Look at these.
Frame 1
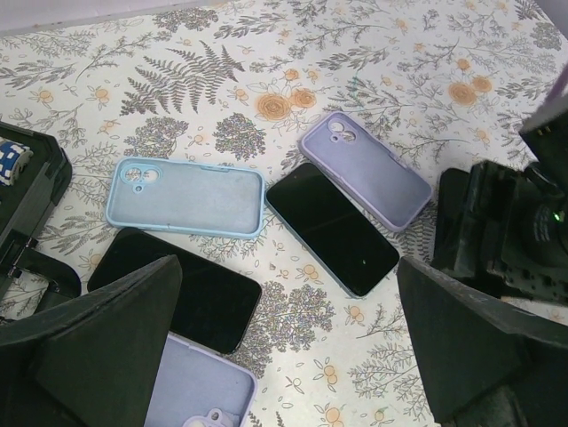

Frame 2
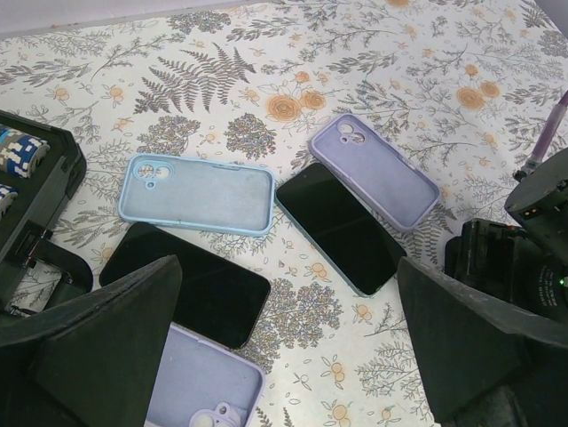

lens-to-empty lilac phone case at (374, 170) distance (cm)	44.0
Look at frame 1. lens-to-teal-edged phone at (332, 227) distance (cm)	39.6
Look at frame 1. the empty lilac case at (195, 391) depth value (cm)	32.1
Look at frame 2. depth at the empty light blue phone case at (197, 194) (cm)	39.6
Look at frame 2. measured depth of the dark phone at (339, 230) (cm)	39.7
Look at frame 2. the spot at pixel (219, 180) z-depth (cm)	40.6
